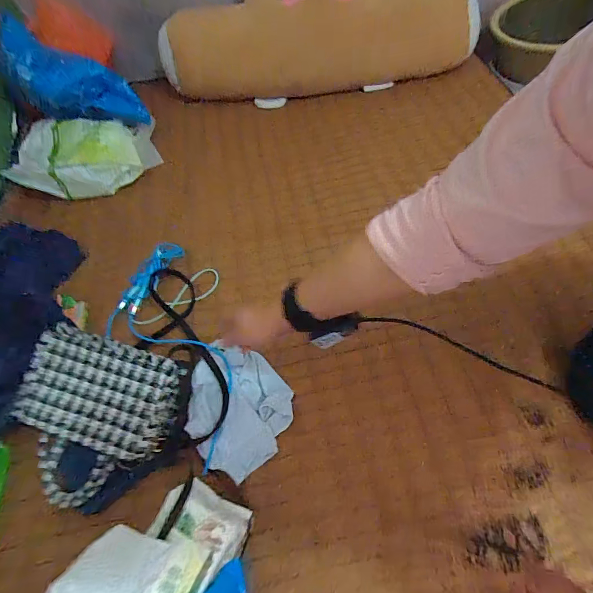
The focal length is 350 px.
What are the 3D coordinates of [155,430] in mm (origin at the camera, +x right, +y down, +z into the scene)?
(-222, 212, 593)

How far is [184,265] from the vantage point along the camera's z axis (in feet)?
2.620

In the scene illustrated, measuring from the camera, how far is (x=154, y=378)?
1.965ft

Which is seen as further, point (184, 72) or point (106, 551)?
point (184, 72)

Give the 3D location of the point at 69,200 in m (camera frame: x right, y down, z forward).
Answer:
(-0.604, -0.263, 0.985)

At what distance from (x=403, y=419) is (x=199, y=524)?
0.343 m

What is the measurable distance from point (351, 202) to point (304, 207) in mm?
127

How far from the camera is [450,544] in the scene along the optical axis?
501 millimetres

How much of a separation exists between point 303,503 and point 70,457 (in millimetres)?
393

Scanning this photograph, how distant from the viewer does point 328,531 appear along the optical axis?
541mm

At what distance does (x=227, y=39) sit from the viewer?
1237mm

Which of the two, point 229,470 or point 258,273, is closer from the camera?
point 229,470

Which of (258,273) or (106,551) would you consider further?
(258,273)

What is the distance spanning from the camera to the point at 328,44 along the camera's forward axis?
127.1cm

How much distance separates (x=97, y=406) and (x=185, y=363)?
0.151 metres

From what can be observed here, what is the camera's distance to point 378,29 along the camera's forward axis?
1.245 metres

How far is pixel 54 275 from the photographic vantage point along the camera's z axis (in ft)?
2.797

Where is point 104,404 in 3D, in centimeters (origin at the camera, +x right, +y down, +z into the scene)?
(-30.7, 17.3, 60.8)

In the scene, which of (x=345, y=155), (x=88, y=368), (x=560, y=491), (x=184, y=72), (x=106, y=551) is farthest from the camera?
(x=184, y=72)

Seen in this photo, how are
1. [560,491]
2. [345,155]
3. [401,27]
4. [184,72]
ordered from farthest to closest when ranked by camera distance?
1. [184,72]
2. [401,27]
3. [345,155]
4. [560,491]

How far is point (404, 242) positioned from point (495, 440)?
1.513 ft

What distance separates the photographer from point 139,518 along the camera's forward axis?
0.589 m

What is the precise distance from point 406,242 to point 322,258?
1.712ft
